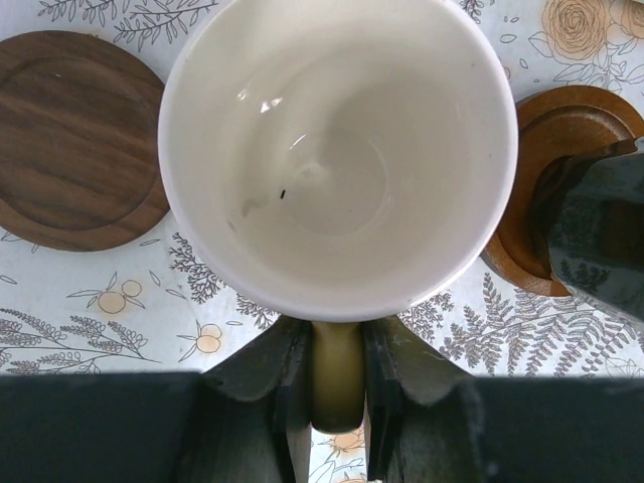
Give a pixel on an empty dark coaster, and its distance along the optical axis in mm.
58,141, 186 mm
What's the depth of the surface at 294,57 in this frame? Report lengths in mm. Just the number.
115
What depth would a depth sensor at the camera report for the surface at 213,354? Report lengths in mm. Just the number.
216
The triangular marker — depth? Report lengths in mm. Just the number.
no triangular marker in view
